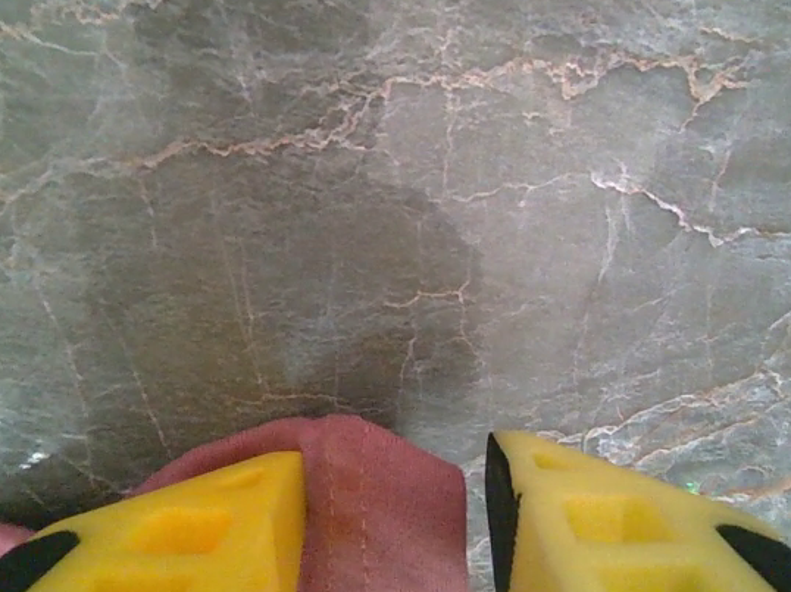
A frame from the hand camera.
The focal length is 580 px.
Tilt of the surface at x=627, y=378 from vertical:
90 degrees
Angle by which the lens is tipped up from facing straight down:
28 degrees
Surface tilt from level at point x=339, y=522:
22 degrees
